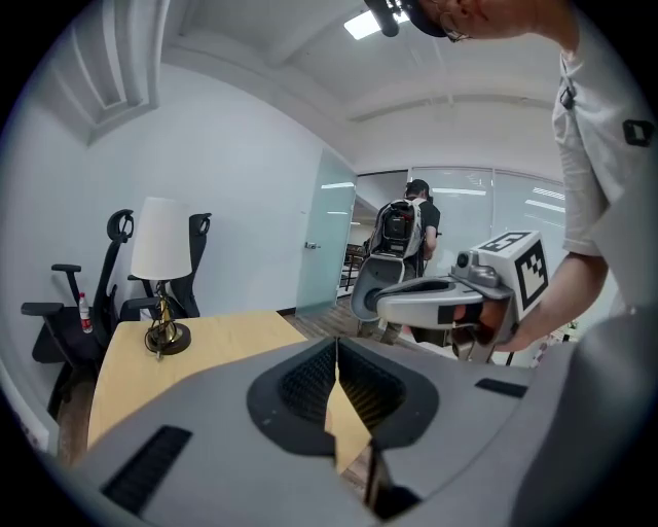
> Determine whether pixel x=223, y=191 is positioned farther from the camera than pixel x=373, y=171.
no
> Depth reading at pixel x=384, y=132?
about 2.09 meters
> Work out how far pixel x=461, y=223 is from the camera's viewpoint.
about 1.48 meters
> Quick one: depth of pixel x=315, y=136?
about 1.76 meters
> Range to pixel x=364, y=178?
about 2.52 meters
